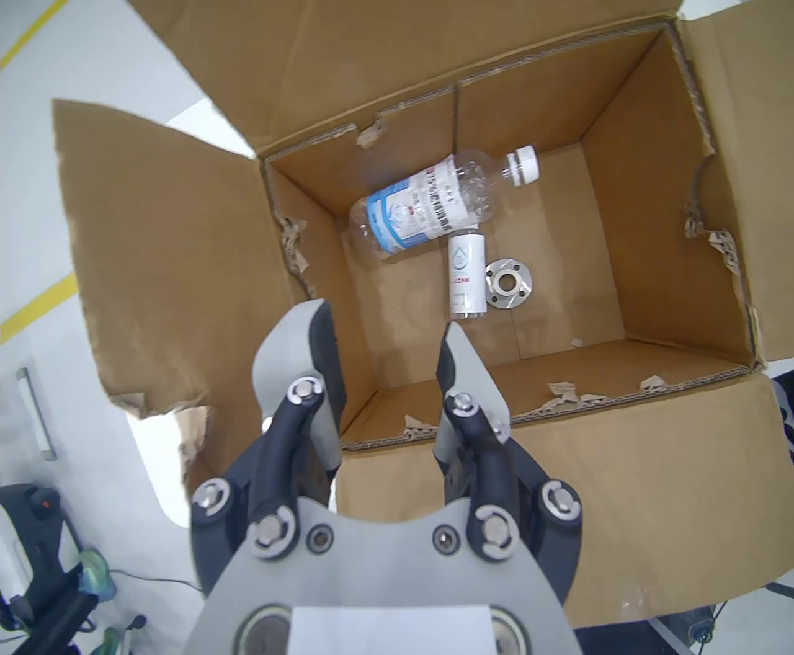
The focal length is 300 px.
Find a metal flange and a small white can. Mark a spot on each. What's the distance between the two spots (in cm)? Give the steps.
Metal flange: pixel (509, 284), depth ≈ 32.1 cm
Small white can: pixel (468, 273), depth ≈ 29.6 cm
Difference in the image plane ≈ 5.3 cm
Depth difference = 32.1 − 29.6 = 2.5 cm
Total distance = √(difference in the image plane² + depth difference²) = √(5.3² + 2.5²) = 5.9 cm
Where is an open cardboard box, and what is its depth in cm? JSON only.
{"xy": [651, 217], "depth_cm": 23.1}
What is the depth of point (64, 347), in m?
1.26
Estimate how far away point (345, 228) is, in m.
0.37
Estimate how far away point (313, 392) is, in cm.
8.8
